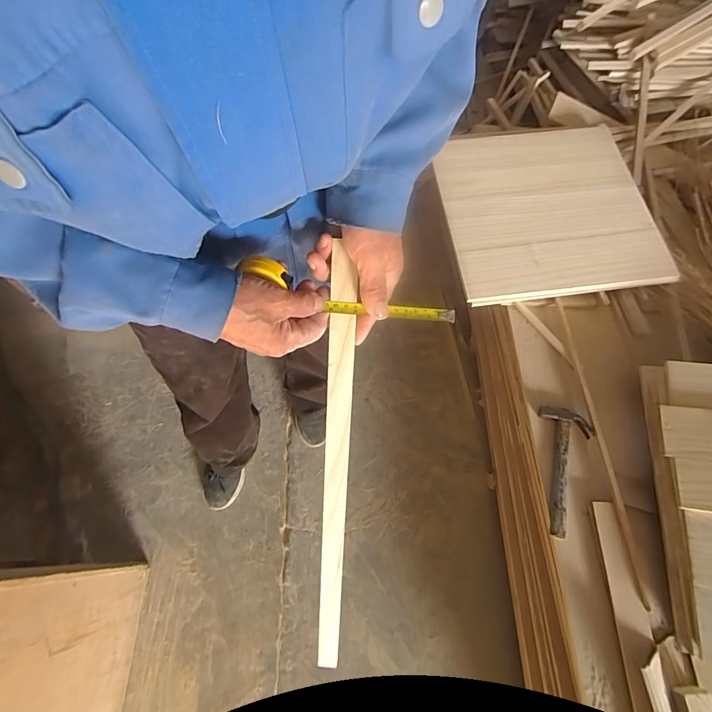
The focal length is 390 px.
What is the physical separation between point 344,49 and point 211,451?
839mm

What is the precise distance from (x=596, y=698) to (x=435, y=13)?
3.333 feet

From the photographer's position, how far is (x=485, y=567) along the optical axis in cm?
100.1

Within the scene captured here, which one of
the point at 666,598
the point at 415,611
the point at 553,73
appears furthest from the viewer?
the point at 553,73

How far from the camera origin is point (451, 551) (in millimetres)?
1025

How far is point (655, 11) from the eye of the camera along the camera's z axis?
1.29 metres

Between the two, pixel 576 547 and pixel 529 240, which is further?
pixel 529 240

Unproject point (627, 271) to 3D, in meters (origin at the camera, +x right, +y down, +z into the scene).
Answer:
(0.722, -0.223, 1.043)

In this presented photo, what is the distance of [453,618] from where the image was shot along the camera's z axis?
0.95 metres

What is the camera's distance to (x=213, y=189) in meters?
0.23

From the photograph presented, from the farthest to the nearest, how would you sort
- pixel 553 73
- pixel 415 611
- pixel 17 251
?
pixel 553 73
pixel 415 611
pixel 17 251

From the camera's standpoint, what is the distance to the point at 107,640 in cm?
80.1

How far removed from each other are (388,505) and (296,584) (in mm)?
303

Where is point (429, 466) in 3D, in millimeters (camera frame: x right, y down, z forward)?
(210, 317, 1124)

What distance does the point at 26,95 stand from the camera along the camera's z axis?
15.2 cm

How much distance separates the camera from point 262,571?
986mm

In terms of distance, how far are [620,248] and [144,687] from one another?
1.59 meters

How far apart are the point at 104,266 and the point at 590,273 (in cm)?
110.8

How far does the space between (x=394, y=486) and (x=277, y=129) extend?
1026mm

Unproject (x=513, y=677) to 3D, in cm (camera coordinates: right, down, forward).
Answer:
(35.3, 72.2, 88.1)

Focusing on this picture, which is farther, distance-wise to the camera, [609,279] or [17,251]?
[609,279]

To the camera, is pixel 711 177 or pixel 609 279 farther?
pixel 711 177

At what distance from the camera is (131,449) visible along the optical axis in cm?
108.5
